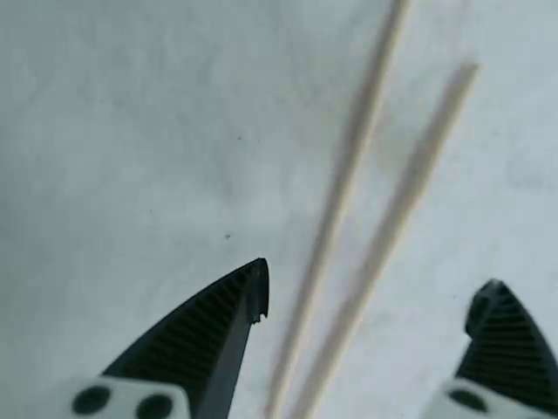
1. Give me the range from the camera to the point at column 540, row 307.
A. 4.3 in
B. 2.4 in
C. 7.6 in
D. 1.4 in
C
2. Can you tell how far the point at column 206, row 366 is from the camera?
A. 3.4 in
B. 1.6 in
A
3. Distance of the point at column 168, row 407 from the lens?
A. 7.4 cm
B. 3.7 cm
A
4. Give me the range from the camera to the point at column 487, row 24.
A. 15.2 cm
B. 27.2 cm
A
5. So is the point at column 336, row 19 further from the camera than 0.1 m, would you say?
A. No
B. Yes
B
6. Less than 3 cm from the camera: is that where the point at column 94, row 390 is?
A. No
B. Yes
A
